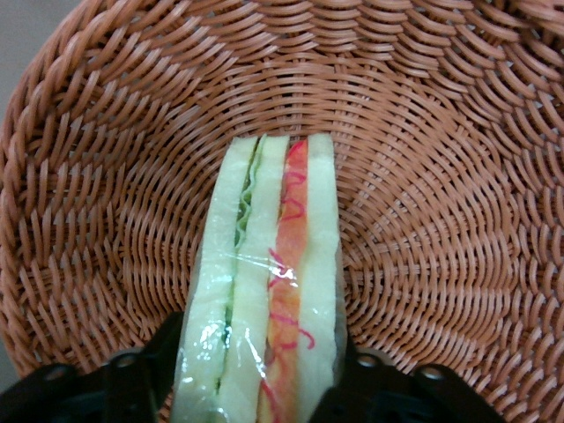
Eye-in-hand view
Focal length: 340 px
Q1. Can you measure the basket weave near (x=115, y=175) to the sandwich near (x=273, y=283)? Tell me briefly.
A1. That's roughly 11.7 cm.

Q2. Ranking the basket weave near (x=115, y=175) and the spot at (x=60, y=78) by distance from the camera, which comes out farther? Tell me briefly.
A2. The basket weave near (x=115, y=175) is farther.

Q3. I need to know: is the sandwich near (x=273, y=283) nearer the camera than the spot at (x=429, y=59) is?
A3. Yep

